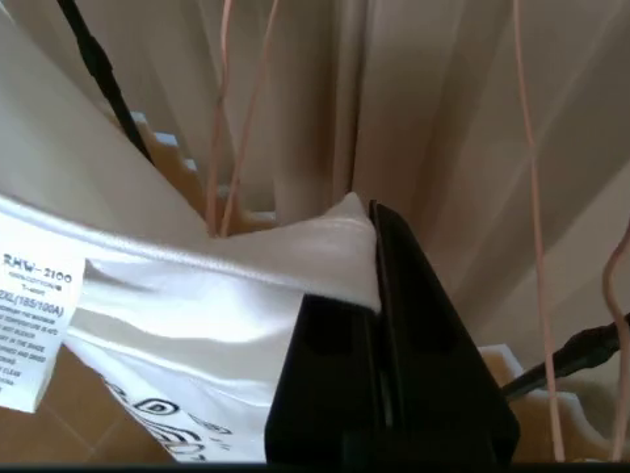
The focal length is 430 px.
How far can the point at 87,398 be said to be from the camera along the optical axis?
1.09 m

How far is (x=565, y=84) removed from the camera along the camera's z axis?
516 millimetres

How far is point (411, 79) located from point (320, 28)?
0.507 feet

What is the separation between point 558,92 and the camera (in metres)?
0.53

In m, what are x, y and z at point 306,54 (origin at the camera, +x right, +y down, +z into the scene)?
(-0.013, -0.291, 0.678)

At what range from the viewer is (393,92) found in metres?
0.67

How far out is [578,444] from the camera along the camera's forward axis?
38.57 inches

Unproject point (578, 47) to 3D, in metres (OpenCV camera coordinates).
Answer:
(0.301, -0.216, 0.469)

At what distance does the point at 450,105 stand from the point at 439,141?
0.09 meters

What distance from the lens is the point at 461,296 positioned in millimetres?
1127

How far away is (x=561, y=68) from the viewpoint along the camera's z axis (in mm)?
500

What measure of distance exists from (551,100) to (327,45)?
0.33 m

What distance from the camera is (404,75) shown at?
62.9 cm

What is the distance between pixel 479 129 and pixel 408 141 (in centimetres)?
13.9

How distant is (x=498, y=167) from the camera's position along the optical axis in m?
0.69

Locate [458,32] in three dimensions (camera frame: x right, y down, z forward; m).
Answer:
(0.186, -0.264, 0.537)

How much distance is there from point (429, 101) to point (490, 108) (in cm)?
9.4
